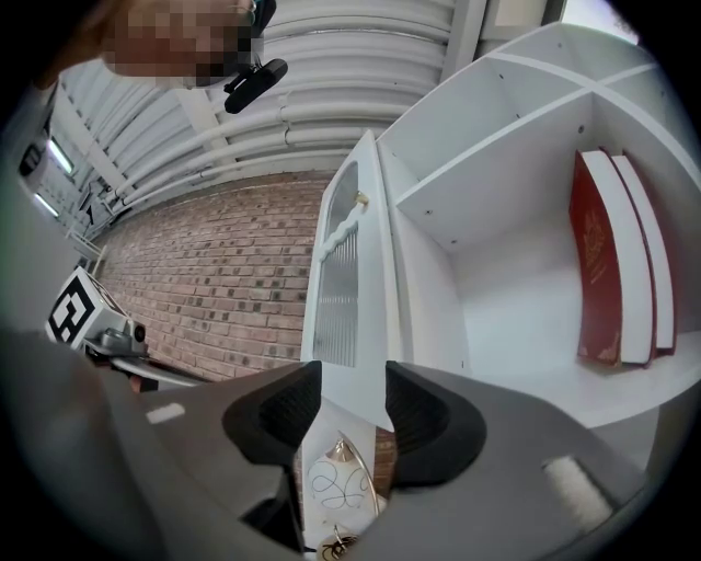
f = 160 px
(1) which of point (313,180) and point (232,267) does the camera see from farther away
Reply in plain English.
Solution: point (313,180)
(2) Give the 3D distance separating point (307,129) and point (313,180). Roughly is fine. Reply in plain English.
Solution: I'd say 34 centimeters.
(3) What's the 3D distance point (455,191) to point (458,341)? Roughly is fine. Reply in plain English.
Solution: It comes to 27 centimeters.
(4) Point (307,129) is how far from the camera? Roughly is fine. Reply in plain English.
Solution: I'd say 83 centimeters.
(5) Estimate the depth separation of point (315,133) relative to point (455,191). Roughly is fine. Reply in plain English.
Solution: It's 61 centimeters farther away.
